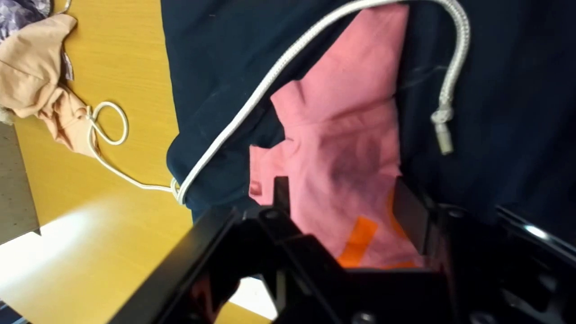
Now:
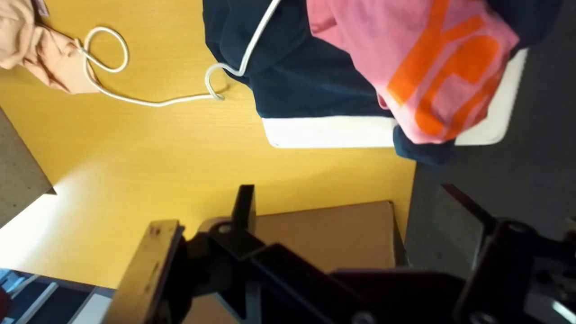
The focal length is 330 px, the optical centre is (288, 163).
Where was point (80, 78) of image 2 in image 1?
[83, 140]
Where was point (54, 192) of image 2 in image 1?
[39, 233]
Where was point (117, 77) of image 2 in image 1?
[113, 149]
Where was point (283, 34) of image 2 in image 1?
[223, 181]
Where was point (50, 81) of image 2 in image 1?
[58, 135]
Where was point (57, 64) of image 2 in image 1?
[68, 122]
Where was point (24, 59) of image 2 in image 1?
[40, 112]
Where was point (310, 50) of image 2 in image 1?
[251, 205]
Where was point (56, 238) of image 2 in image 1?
[29, 276]
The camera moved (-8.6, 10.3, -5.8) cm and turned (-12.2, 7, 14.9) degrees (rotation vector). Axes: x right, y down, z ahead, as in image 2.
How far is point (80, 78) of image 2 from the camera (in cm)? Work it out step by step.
Same point in image 1: (83, 140)
Lens distortion: small
With the camera's turn undone = (83, 140) rotated by (12.2, -7, -14.9) degrees = (9, 129)
Parallax in x = 9 − 80 = -71 px
Pixels from centre = 9 − 288 = -279 px
Depth = (focal length × move right − pixels from centre × move ahead) ÷ parallax = (330 × (-8.6) − (-279) × (-5.8)) ÷ (-71) = (-2838 − 1618.2) ÷ (-71) = -4456.2 ÷ (-71) = 62.8 cm
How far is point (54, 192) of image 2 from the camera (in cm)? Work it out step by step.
Same point in image 1: (39, 233)
Lens distortion: small
With the camera's turn undone = (39, 233) rotated by (12.2, -7, -14.9) degrees = (3, 236)
Parallax in x = 3 − 54 = -51 px
Pixels from centre = 3 − 288 = -285 px
Depth = (focal length × move right − pixels from centre × move ahead) ÷ parallax = (330 × (-8.6) − (-285) × (-5.8)) ÷ (-51) = (-2838 − 1653) ÷ (-51) = -4491 ÷ (-51) = 88.1 cm
